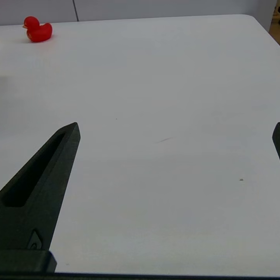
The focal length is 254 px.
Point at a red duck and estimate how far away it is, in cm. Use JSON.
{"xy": [37, 30], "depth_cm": 56.7}
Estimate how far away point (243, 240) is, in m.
0.235
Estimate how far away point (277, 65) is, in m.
0.475
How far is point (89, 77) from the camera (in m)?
0.461
